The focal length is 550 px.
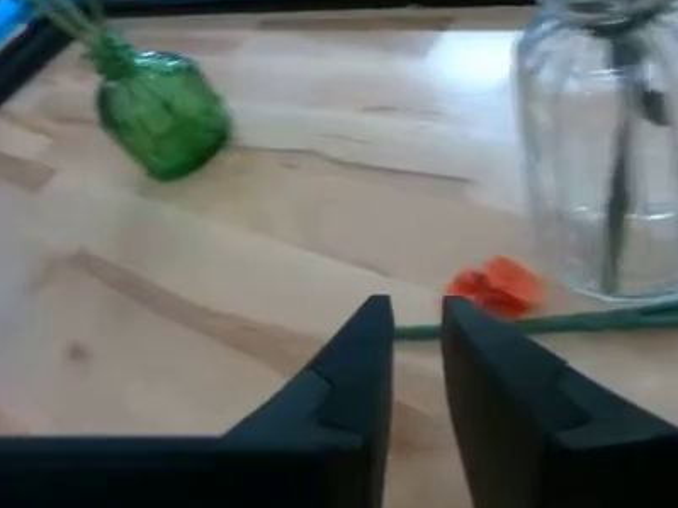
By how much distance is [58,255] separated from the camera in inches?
13.66

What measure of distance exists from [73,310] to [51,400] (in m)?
0.053

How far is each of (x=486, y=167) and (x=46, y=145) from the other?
37.5 cm

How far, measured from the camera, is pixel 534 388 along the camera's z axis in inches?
2.63

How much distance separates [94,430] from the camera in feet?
0.818

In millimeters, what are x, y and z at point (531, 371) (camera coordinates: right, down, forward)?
(25, 15, 71)

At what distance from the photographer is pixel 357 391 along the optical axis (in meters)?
0.068

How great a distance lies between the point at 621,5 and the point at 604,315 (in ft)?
0.337

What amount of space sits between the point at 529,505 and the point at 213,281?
0.226 meters

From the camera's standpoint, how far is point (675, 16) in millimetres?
114

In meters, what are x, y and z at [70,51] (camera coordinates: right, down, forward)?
(-0.277, -0.210, 0.574)

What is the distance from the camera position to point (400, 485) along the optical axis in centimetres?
17.8

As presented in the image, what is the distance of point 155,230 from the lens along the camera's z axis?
1.046 feet

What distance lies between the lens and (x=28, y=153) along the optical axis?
46.2 cm

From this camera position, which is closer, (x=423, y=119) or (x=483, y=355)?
(x=483, y=355)

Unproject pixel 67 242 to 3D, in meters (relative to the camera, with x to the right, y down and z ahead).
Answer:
(-0.168, -0.008, 0.352)

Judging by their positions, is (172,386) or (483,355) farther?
(172,386)

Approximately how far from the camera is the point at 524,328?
18.7 centimetres

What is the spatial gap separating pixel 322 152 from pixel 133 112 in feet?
0.353

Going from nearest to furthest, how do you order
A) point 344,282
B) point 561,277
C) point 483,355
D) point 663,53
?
point 483,355
point 663,53
point 561,277
point 344,282

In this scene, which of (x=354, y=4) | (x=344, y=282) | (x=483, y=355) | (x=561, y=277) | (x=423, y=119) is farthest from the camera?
(x=354, y=4)

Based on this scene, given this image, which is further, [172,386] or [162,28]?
[162,28]

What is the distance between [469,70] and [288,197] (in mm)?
118
